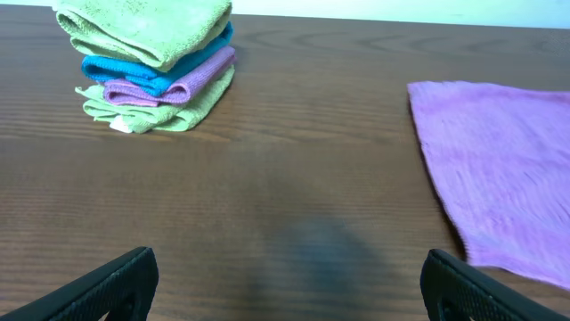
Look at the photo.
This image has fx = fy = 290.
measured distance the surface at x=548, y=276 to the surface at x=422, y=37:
44 cm
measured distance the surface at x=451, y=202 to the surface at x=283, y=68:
28 cm
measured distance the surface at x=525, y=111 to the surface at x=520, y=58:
17 cm
